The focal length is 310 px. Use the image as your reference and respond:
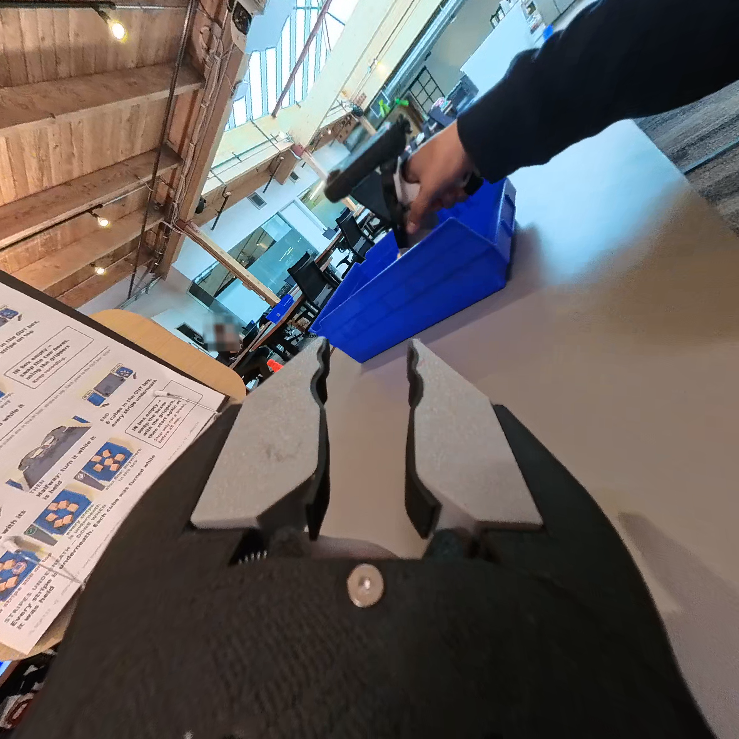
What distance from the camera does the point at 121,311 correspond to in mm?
433

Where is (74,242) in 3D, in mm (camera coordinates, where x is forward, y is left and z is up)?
(4452, 4237, 1821)

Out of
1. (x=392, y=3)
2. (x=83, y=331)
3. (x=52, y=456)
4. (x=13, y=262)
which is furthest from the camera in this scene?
(x=392, y=3)

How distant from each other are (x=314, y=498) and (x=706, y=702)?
0.141m

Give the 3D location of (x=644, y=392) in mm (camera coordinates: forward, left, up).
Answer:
(168, -149, -12)

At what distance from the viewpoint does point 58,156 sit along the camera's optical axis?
3286mm

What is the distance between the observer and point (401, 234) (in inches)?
16.72

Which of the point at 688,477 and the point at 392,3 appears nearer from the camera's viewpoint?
the point at 688,477

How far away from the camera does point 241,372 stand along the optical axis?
15.392 feet

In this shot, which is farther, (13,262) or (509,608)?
(13,262)

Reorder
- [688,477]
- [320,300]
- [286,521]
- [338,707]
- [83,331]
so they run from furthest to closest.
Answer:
[320,300], [83,331], [688,477], [286,521], [338,707]

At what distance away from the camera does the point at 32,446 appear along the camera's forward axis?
33.6 cm

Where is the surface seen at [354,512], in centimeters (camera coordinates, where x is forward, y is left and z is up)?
(28.3, 1.4, -13.0)

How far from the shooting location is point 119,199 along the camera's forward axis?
14.861 ft

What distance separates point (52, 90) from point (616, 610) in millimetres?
4553

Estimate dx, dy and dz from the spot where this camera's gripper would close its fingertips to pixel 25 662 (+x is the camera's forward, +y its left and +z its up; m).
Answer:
(1.215, 1.519, -1.309)

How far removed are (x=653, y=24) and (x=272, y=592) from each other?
395 millimetres

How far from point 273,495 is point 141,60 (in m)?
5.214

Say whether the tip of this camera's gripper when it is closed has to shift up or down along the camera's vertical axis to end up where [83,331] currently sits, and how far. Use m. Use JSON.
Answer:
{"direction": "up", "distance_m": 0.035}

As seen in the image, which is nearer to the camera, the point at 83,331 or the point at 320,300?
the point at 83,331

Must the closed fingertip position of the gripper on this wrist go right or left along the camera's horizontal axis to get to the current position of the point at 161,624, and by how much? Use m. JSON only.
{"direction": "left", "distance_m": 0.030}

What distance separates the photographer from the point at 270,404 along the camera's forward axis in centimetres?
9.3

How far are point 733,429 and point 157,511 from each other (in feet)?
0.693

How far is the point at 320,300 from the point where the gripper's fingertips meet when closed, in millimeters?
3226

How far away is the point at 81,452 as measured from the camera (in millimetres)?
350

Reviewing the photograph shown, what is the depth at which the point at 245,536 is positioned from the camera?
0.200 feet

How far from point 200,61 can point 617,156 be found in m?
5.388
